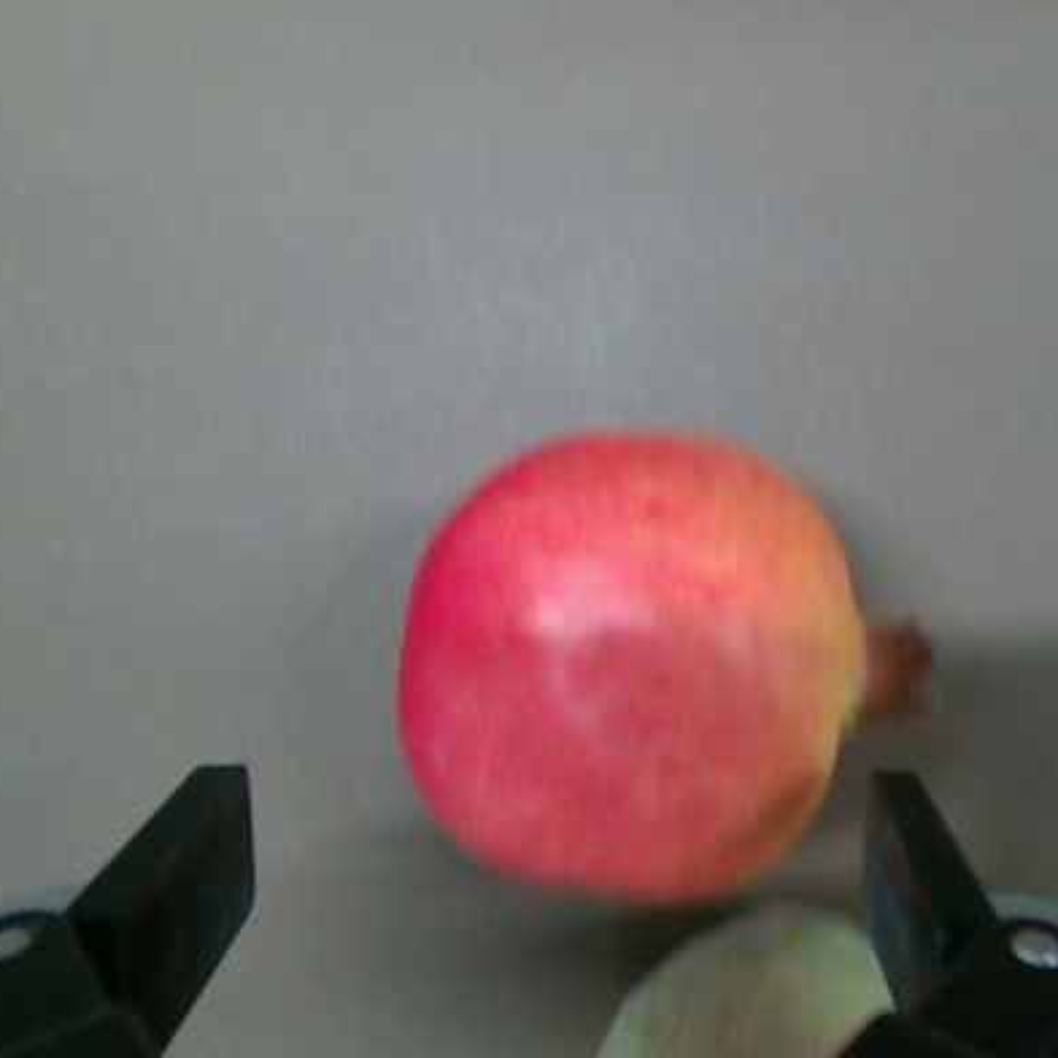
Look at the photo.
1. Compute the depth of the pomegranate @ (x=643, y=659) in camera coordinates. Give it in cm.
15.5 centimetres
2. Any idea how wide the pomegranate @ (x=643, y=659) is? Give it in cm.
8.0 centimetres
